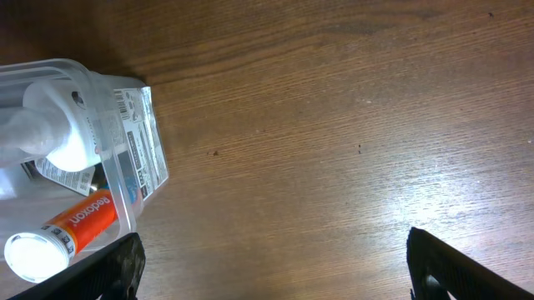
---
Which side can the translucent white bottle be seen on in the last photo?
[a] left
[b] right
a
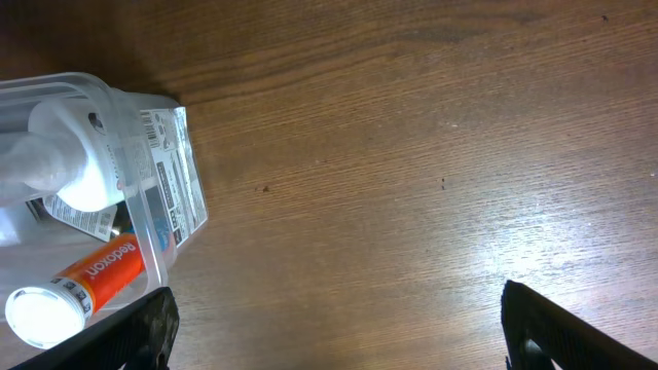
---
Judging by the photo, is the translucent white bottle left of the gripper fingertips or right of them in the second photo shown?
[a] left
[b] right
a
